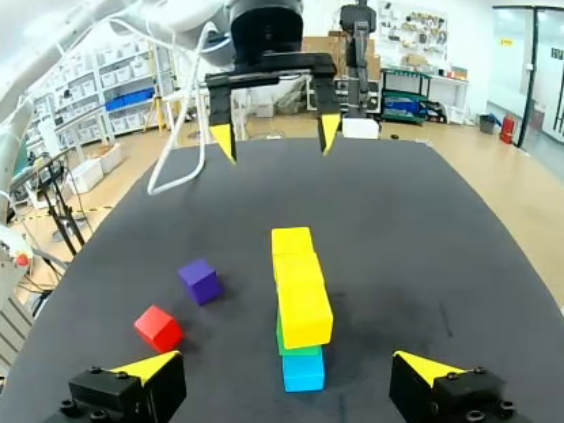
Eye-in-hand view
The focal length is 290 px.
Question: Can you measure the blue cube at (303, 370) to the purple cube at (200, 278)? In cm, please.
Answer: 13.9 cm

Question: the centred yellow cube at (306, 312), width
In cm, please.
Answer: 3.0 cm

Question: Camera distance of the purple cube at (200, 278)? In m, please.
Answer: 0.274 m

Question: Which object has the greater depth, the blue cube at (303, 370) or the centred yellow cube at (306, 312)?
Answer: the blue cube

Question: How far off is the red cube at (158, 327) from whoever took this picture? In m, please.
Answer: 0.229 m

